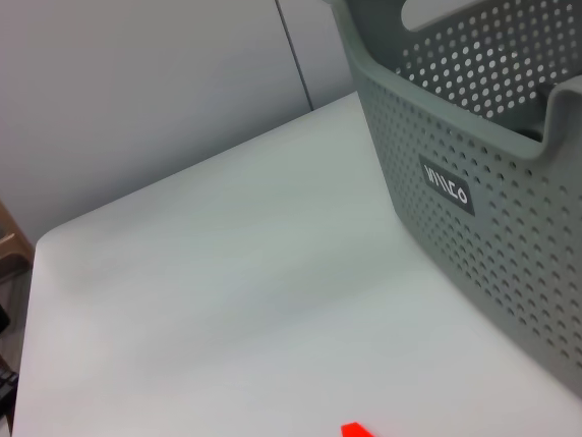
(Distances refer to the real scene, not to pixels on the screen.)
A straight line from the spot at pixel (x=27, y=47) to the spot at pixel (x=527, y=229) would be 23.1 inches long.
From the viewpoint of this photo, the spot at pixel (x=514, y=401) is 13.2 inches away.
The spot at pixel (x=427, y=358) sits 15.0 inches from the camera.
The spot at pixel (x=550, y=361) sits 12.8 inches from the camera.
